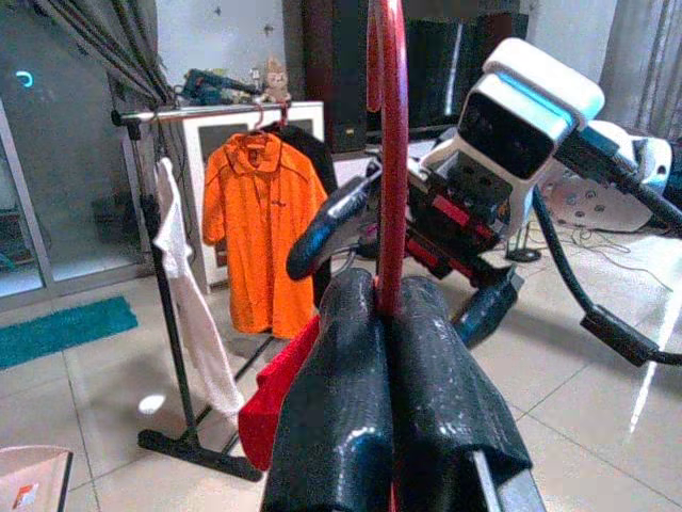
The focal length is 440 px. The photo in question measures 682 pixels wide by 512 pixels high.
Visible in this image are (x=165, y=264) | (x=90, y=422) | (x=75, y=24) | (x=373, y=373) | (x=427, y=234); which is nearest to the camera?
(x=373, y=373)

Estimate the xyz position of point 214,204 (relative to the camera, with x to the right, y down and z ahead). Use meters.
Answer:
(-0.387, -0.155, 1.295)

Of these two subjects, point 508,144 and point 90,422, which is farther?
point 90,422

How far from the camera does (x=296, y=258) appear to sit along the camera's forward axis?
0.639 ft

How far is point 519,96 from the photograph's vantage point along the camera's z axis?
0.175 m

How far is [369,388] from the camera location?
6.1 cm

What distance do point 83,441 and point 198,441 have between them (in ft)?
1.079

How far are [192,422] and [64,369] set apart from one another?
0.633 metres

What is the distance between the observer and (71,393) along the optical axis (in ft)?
4.287

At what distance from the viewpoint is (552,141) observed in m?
0.171

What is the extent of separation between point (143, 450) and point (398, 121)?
1.303 m

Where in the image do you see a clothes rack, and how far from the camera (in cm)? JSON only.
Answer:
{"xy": [165, 297], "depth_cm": 97.0}

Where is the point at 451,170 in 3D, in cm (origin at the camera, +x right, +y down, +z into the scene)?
(5.4, -4.3, 21.6)

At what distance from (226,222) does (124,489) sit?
0.735 m

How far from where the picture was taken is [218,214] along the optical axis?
1.310m

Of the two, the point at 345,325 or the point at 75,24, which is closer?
the point at 345,325

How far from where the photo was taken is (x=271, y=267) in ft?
4.536

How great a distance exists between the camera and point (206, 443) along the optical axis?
1.157 metres
